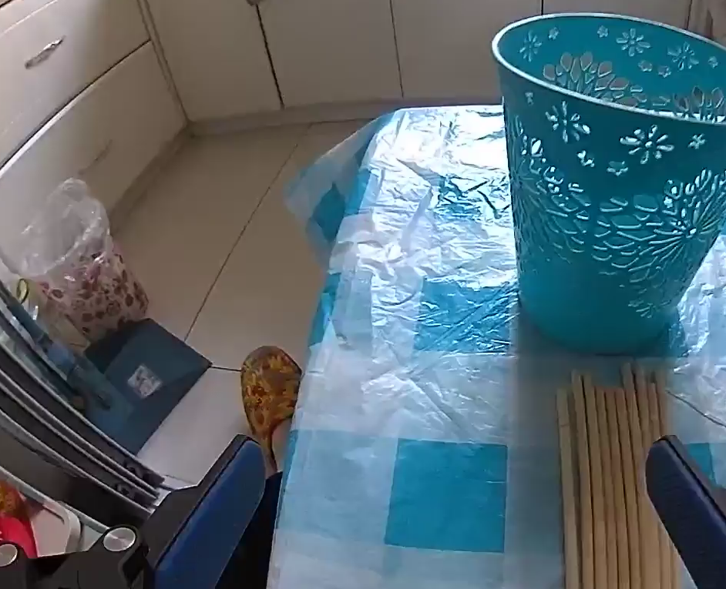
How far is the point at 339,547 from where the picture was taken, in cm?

20 cm.

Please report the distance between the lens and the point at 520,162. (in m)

The depth is 0.18 m.

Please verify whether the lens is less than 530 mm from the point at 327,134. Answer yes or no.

No.

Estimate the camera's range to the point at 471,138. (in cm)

About 40 cm from the camera.

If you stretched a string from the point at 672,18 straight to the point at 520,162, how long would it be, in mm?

Just about 1077 mm.

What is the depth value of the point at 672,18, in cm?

Its depth is about 80 cm.

